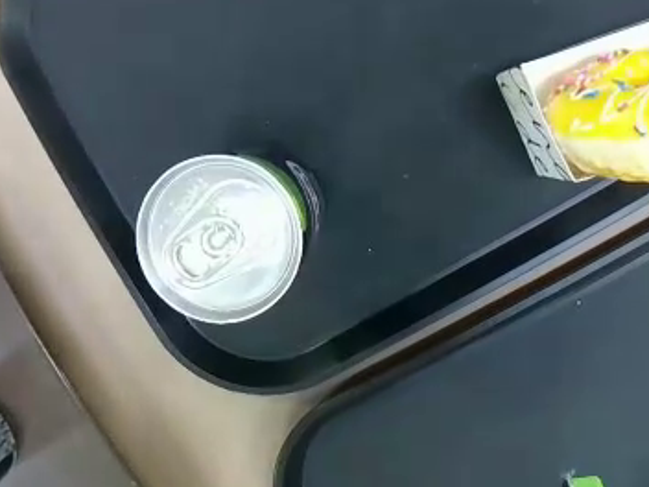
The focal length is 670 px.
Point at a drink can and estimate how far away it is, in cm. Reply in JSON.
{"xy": [225, 220], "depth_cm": 19.9}
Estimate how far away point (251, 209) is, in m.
0.20
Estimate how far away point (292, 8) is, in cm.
28.9
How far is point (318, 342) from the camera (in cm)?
32.9
